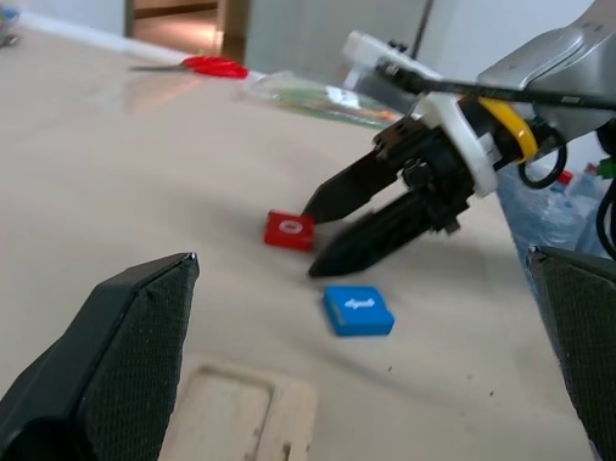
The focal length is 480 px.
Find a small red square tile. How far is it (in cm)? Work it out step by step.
Location: (290, 230)
Endpoints: (266, 227), (313, 234)
Size in pixels = sqrt((313 - 266)^2 + (234 - 227)^2) = 48 px
Physical size: about 3.0 cm
Distance = focal length * physical size / size in pixels = 480 * 3.0 / 48 = 30.0 cm
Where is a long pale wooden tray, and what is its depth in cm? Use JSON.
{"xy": [241, 423], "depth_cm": 18.2}
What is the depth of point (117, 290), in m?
0.08
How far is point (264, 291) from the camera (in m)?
0.26
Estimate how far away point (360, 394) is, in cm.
21.2
